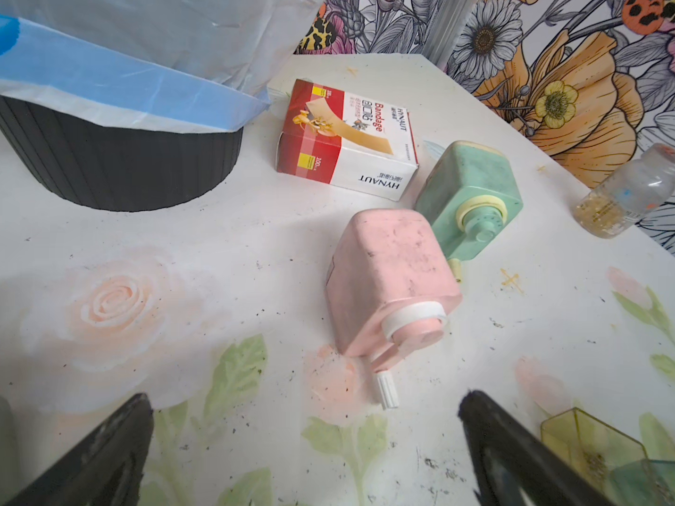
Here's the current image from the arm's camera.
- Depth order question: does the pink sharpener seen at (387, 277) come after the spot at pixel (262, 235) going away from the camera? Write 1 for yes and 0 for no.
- 0
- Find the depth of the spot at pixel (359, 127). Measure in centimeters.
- Somewhere near 32.2 cm.
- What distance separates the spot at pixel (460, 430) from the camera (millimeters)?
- Around 222 mm.
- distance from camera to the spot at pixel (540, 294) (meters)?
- It's about 0.316 m away.
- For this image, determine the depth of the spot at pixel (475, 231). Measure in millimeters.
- Maybe 253 mm.
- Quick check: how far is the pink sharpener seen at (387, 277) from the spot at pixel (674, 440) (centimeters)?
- approx 26.4 cm
